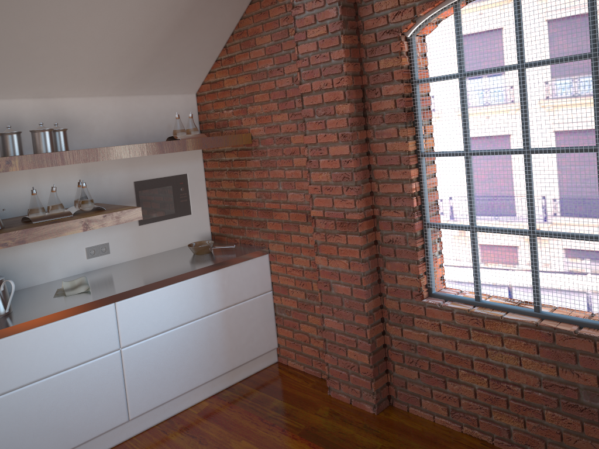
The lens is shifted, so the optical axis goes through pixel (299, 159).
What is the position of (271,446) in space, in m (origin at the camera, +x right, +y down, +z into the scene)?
(-0.15, 1.57, 2.81)

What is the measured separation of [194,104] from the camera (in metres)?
4.18

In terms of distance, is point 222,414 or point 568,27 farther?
point 568,27

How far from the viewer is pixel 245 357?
3596mm

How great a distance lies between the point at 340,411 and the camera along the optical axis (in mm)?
3089

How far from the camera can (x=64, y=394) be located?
108 inches

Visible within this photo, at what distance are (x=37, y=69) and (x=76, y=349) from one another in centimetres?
167

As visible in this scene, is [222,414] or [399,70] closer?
[399,70]

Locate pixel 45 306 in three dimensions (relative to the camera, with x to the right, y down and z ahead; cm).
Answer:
(-141, 81, 286)

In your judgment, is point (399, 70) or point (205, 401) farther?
point (205, 401)

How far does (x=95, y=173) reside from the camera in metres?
3.61

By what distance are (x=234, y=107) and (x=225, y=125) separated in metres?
0.17

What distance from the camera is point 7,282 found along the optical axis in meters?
3.21

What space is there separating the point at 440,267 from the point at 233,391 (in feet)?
5.33

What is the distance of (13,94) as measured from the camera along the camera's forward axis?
3.22m

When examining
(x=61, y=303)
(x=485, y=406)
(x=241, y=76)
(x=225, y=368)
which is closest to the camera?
(x=485, y=406)

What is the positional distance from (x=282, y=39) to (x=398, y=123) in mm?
1060

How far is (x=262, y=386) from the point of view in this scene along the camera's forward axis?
3.48 m

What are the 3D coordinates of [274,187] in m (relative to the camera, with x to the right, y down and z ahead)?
(-0.18, 0.20, 3.64)

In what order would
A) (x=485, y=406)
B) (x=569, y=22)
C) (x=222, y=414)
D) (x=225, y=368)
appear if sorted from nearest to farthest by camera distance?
1. (x=485, y=406)
2. (x=222, y=414)
3. (x=225, y=368)
4. (x=569, y=22)

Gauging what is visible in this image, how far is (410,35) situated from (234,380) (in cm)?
255

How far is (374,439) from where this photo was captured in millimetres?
2786

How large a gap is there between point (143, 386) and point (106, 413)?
0.24 meters
